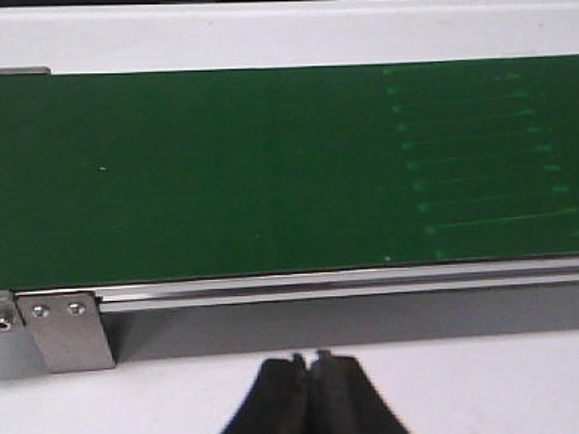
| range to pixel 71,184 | 37.5 cm |
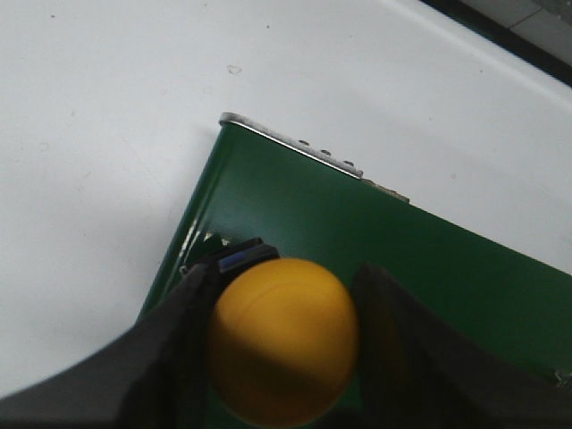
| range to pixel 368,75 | 32.4 cm |
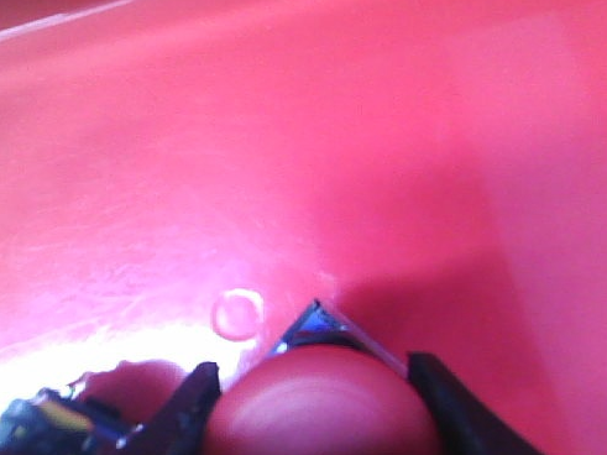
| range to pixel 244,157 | 18.7 cm |
